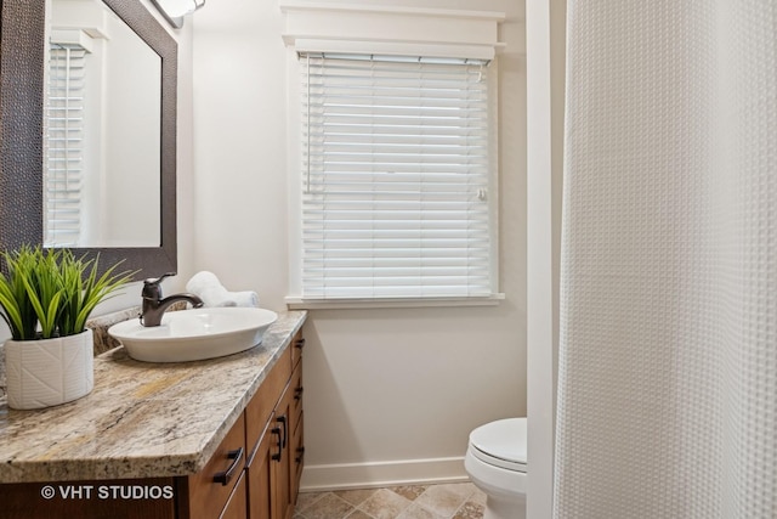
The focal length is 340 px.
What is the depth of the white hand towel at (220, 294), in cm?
144.5
